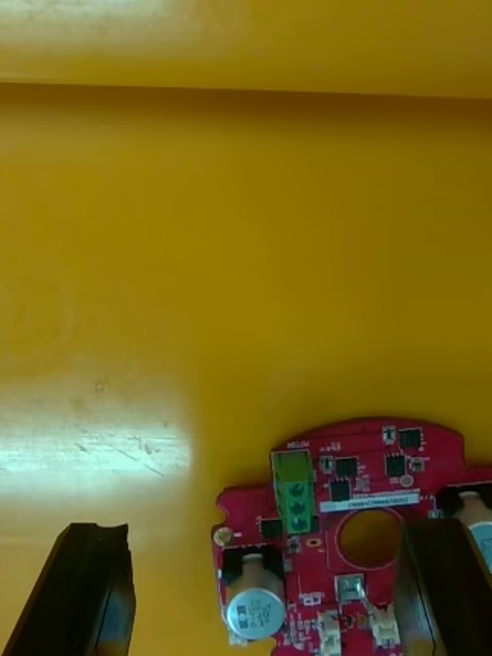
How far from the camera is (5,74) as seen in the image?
0.069 meters

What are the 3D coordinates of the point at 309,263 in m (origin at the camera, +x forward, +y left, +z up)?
(0.147, -0.016, 0.016)

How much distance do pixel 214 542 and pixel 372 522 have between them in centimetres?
4.6

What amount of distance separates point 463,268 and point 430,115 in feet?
0.130

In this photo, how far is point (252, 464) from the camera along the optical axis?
0.175 m

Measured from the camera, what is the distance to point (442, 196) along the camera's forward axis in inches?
5.46

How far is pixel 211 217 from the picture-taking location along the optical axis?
0.464 feet

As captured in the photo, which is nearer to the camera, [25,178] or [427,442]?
[25,178]

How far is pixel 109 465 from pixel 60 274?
5.8cm

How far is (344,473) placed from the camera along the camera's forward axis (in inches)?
6.73

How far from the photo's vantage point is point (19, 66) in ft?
0.226

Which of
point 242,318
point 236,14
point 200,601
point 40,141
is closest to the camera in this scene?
point 236,14

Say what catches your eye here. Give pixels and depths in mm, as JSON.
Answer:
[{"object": "round red circuit board", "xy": [378, 467], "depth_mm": 171}]

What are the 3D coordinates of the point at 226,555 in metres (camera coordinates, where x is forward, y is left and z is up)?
(0.180, 0.005, -0.065)

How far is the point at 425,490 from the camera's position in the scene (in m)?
0.174

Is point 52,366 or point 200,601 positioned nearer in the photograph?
point 52,366

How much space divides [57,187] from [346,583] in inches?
5.40

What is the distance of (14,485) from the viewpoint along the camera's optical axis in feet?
0.587
